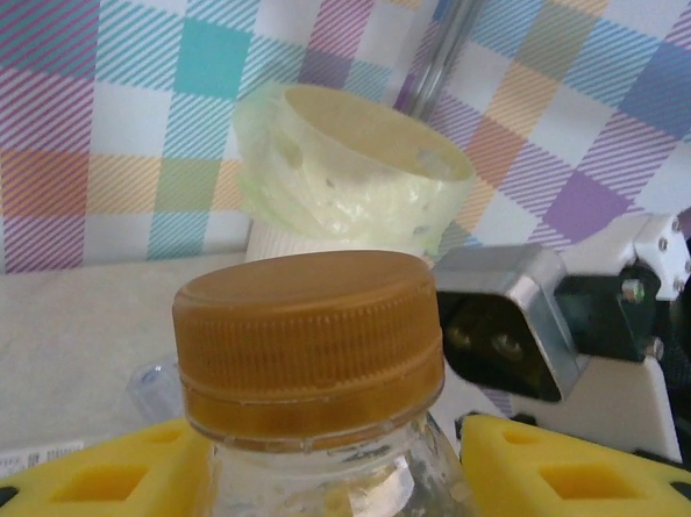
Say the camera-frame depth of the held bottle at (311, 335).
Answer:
6.0 centimeters
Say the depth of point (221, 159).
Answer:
65.5 centimeters
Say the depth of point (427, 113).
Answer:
81.4 centimeters
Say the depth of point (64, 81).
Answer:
47.8 centimeters
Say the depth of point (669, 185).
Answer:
56.9 centimeters
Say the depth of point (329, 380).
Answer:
6.1 centimeters
